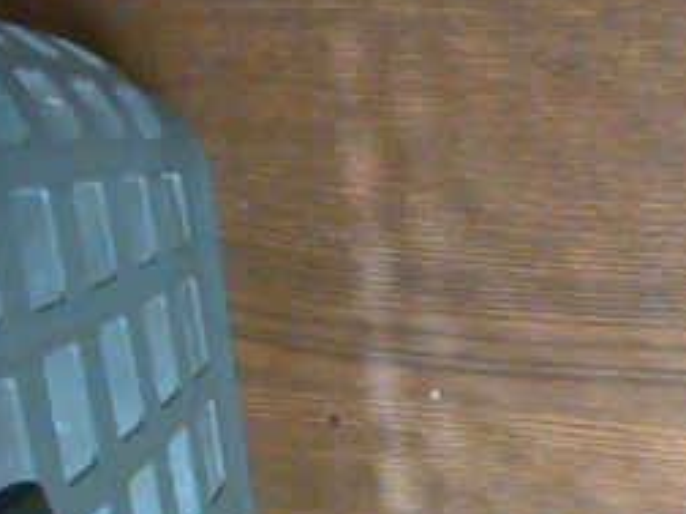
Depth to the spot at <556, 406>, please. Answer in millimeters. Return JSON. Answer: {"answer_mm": 291}
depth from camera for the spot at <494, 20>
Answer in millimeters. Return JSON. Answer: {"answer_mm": 275}
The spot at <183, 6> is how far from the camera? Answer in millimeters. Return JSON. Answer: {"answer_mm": 307}
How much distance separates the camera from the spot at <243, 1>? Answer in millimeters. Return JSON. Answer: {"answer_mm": 300}
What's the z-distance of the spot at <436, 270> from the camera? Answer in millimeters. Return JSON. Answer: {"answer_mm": 296}
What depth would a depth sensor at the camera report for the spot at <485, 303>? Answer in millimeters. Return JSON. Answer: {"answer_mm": 292}
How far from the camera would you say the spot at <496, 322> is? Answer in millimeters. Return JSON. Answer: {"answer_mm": 292}
